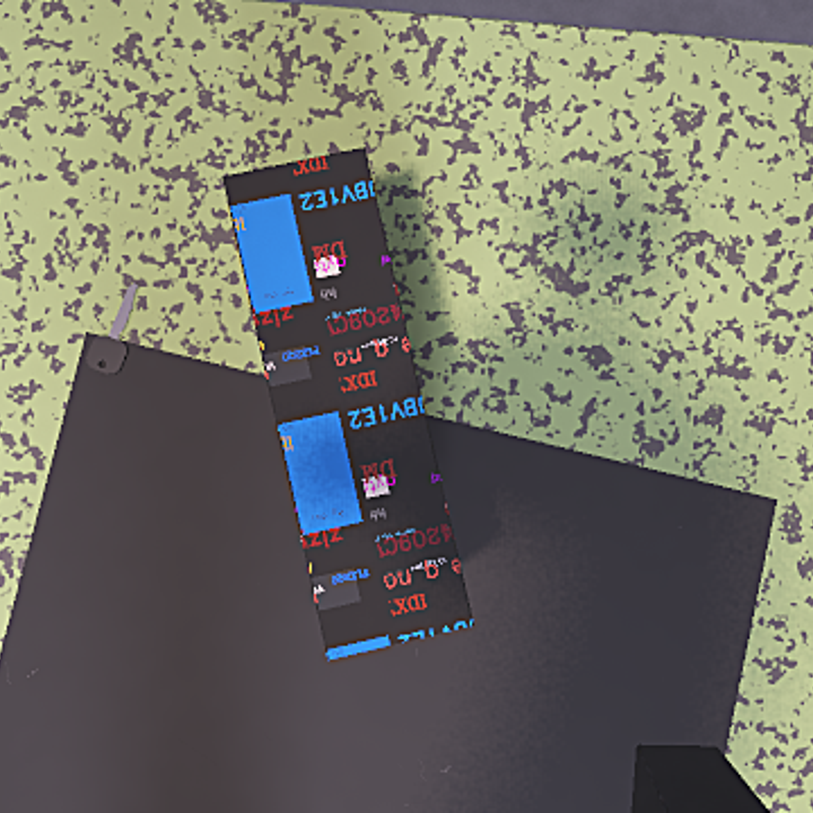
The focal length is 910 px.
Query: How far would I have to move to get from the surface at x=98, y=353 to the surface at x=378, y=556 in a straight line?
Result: Approximately 217 mm
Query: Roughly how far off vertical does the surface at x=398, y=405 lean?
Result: Approximately 90 degrees
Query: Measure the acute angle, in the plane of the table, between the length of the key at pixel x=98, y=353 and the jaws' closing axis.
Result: Approximately 70 degrees
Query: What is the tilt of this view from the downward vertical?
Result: Approximately 6 degrees
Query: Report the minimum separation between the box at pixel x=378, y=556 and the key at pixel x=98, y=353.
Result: Approximately 63 mm
